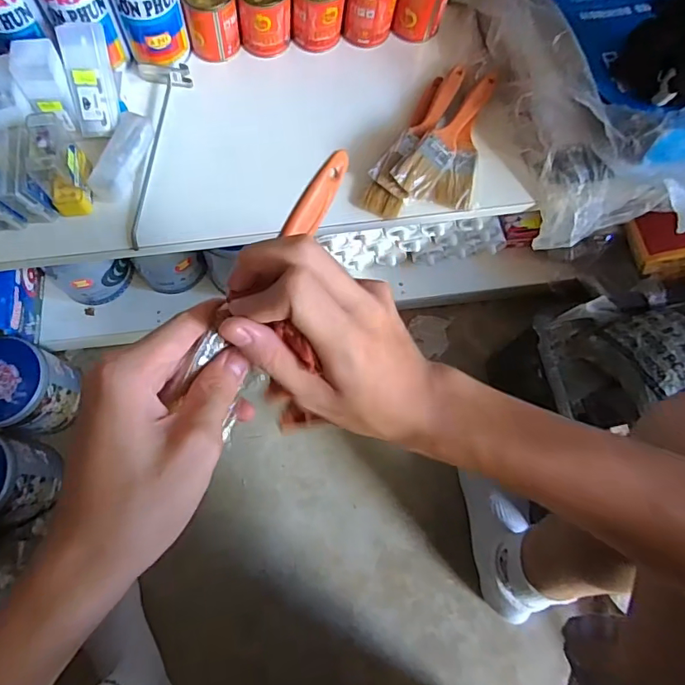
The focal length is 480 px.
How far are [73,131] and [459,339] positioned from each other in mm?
653

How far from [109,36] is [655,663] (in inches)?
26.63

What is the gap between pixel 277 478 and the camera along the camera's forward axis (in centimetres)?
73.4

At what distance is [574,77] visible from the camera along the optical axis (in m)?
0.467

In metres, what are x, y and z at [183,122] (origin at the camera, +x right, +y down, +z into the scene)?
(-0.185, -0.255, 0.511)

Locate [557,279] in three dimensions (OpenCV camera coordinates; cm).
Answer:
(31.6, -10.2, 76.5)

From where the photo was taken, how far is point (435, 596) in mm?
723

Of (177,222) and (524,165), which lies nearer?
(524,165)

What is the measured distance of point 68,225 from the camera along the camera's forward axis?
43.7cm

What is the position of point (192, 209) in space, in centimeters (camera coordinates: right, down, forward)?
(-19.1, -17.1, 57.2)

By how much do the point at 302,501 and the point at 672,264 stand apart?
1.997 ft

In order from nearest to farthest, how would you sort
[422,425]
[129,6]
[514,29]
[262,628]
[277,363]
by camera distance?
[277,363]
[422,425]
[129,6]
[514,29]
[262,628]

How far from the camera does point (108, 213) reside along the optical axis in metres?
0.444

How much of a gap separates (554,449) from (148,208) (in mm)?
484

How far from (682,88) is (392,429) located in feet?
1.364

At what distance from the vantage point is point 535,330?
650 millimetres

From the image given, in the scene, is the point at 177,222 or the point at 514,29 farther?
the point at 177,222

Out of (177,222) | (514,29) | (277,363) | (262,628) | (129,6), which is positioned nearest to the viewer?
(277,363)

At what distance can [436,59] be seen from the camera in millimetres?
533

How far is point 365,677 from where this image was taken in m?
0.671

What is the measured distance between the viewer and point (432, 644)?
705 mm

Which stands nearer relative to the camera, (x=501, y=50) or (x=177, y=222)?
(x=501, y=50)

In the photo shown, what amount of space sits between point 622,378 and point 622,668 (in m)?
0.357
